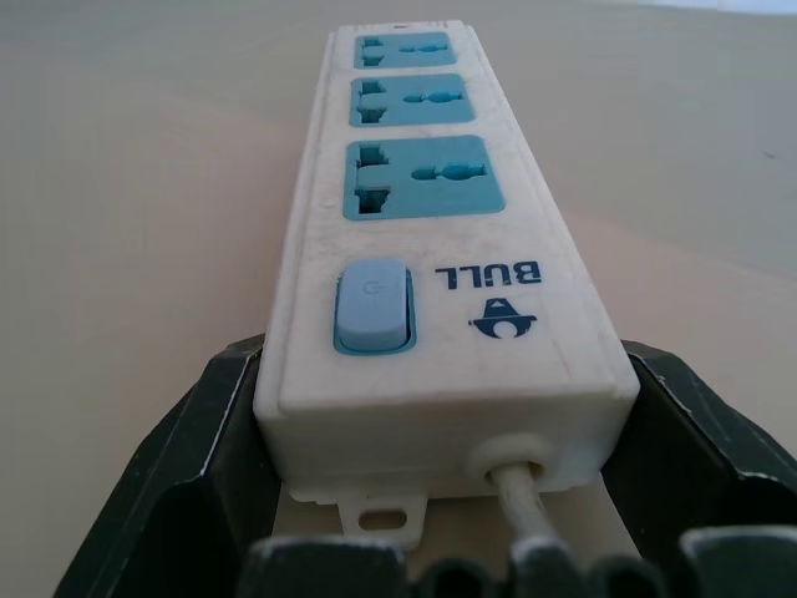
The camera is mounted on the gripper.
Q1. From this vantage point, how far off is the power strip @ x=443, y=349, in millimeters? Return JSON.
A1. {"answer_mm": 72}

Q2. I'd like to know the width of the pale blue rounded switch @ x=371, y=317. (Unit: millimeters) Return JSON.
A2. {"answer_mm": 11}

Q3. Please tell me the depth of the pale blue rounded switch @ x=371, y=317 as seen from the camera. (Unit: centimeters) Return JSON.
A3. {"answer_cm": 7.3}

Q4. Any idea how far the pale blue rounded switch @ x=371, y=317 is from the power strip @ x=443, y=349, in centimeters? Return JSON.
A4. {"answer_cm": 1.2}

